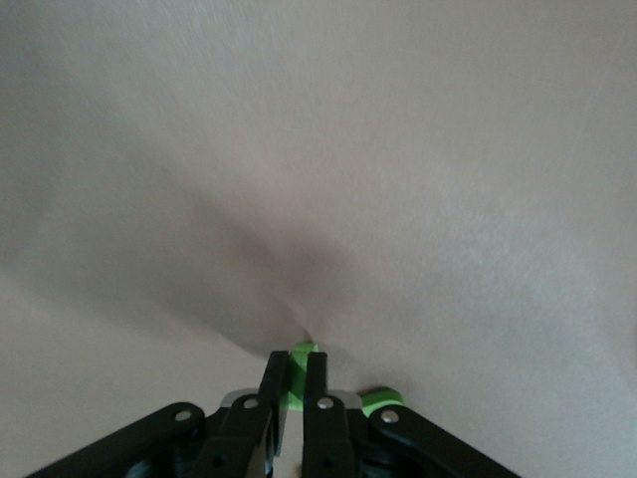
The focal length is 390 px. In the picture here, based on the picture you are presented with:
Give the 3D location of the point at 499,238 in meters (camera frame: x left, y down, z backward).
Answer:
(-0.076, -0.002, -0.165)

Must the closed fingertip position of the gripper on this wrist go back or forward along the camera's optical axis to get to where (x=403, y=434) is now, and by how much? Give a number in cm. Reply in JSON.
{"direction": "back", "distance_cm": 6.2}

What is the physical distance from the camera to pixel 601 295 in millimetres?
173

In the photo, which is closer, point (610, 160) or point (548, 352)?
point (610, 160)

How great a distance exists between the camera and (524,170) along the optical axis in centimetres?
15.7

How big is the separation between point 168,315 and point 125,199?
0.174 feet

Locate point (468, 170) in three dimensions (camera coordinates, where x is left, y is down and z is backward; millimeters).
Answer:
(-60, -29, -156)

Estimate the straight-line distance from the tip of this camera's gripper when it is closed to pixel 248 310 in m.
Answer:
0.040

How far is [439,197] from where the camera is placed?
0.522ft

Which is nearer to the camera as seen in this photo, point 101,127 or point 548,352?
point 101,127

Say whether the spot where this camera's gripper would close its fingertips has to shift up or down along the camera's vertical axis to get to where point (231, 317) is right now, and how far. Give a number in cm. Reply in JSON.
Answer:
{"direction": "up", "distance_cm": 2.9}

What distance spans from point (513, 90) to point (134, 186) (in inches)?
6.06

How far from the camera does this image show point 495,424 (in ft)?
0.627

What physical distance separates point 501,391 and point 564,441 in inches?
1.88

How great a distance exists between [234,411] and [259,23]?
0.436 ft

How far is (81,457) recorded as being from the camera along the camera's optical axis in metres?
0.093

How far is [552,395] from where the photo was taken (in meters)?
0.187

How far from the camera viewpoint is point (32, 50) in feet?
0.461

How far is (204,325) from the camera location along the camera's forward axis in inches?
6.78

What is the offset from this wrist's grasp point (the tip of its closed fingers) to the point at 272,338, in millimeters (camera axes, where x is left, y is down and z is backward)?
(12, -19, -10)

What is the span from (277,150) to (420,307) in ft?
0.302

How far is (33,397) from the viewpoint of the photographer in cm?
18.0

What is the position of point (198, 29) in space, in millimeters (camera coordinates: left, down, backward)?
(45, -78, -140)

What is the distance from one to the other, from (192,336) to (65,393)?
0.069 m
